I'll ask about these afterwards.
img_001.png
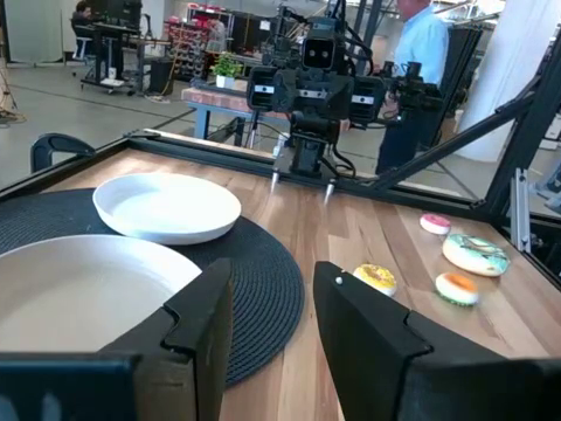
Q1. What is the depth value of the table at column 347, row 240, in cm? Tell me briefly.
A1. About 56.0 cm.

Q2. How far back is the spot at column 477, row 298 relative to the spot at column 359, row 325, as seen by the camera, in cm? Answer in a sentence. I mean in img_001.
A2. The spot at column 477, row 298 is 37.8 cm farther back.

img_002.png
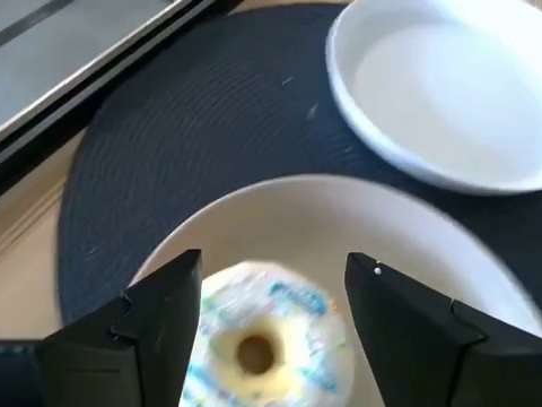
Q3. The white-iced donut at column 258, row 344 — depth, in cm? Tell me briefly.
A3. Depth: 15.4 cm.

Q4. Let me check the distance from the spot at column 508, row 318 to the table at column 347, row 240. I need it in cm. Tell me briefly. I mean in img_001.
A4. Approximately 21.2 cm.

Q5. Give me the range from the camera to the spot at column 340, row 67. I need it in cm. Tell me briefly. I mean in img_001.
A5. Depth: 58.5 cm.

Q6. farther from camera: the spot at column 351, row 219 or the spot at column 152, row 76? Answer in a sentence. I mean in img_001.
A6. The spot at column 152, row 76 is the farther one.

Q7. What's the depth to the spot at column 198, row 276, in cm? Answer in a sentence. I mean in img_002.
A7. It's about 9.2 cm away.

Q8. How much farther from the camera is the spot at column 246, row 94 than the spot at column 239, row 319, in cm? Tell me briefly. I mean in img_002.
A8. By about 10.4 cm.

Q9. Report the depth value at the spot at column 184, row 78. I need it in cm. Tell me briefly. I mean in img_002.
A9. Around 26.0 cm.

